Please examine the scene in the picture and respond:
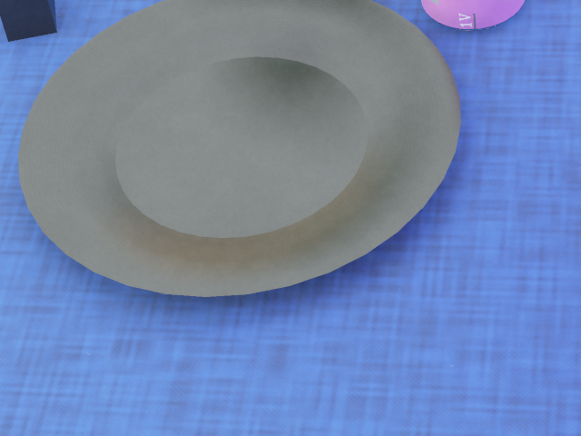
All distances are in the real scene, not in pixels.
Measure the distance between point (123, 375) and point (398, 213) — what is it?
176 mm

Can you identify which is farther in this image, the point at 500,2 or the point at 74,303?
the point at 500,2

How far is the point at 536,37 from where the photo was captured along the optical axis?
1.107 m

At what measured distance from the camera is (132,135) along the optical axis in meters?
1.086

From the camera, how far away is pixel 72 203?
104.1cm

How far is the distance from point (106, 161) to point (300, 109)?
4.72 inches

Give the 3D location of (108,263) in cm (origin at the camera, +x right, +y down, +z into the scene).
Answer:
(-10.1, 2.5, 100.0)

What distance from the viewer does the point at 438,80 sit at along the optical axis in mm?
1067

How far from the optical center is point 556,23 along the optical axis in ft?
3.653

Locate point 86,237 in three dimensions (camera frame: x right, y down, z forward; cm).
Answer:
(-11.5, 1.1, 101.9)

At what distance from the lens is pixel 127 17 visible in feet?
3.740

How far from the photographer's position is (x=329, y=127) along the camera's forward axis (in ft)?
3.510

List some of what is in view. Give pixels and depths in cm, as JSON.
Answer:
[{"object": "plate", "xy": [239, 142], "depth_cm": 107.1}]

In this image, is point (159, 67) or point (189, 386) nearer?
point (189, 386)

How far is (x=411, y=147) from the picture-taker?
1.038m

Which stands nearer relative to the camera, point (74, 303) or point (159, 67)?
point (74, 303)

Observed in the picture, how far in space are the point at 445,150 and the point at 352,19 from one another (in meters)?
0.134

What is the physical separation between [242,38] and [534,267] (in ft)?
0.851
